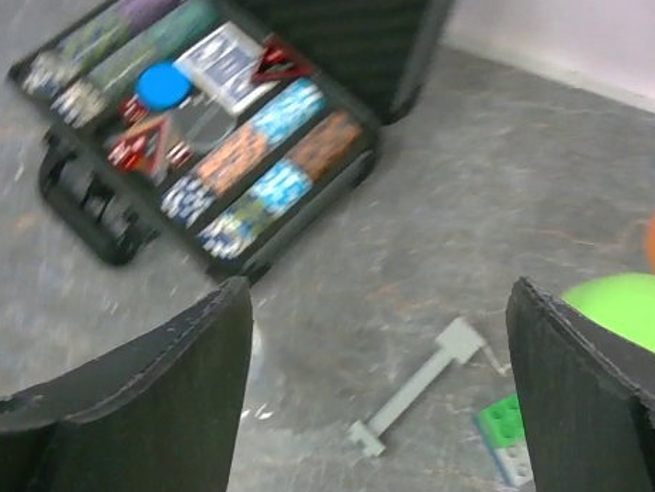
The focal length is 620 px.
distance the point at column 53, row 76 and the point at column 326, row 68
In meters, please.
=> 0.268 meters
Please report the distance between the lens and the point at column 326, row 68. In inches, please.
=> 23.7 inches
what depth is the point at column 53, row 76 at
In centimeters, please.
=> 62.3 centimeters
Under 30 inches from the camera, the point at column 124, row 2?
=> yep
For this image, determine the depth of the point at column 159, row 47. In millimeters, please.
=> 624 millimeters
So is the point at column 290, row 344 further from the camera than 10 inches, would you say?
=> yep
